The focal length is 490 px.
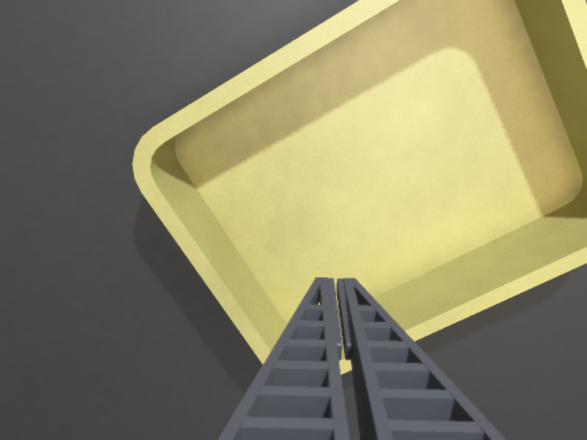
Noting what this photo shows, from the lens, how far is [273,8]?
0.176 m

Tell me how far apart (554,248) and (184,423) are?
7.24 inches

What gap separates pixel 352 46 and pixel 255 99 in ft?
0.132

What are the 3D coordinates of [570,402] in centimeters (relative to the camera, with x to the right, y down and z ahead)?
(13.0, 8.6, 23.1)

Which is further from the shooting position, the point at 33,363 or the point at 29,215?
the point at 33,363

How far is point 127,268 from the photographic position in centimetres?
21.3

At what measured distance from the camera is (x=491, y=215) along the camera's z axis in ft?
0.647

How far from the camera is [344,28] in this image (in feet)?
0.475

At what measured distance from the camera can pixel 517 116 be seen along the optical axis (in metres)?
0.184

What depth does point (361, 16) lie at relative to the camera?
14.4 centimetres

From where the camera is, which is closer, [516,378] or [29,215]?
[29,215]

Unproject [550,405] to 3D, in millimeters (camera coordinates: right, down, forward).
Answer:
(121, 87, 232)

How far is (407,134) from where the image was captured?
18.7 centimetres

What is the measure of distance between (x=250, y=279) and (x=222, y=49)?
9.0 centimetres

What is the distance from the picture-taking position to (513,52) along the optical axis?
176 millimetres

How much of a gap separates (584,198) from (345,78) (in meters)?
0.103

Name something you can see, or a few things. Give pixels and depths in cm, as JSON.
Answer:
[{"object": "tray", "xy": [385, 164], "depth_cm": 19.1}]
